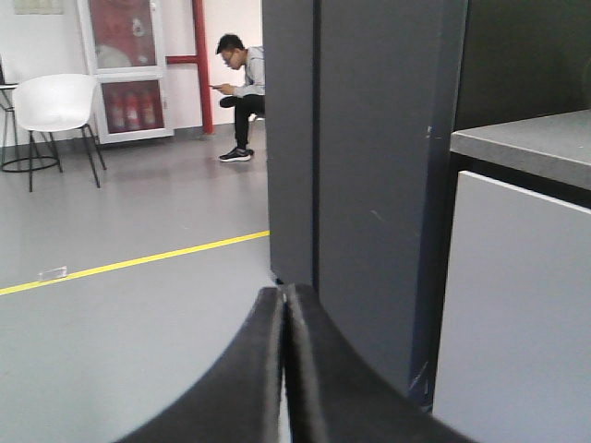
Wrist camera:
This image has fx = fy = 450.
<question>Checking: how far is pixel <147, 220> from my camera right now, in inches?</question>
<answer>98.7 in</answer>
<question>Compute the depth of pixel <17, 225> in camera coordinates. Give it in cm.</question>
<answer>248.5 cm</answer>
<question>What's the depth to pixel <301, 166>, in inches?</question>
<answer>56.4 in</answer>
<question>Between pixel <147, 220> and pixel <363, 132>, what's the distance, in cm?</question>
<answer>170.4 cm</answer>
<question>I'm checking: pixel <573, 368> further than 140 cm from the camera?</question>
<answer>no</answer>
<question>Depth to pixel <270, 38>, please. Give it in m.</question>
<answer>1.481 m</answer>
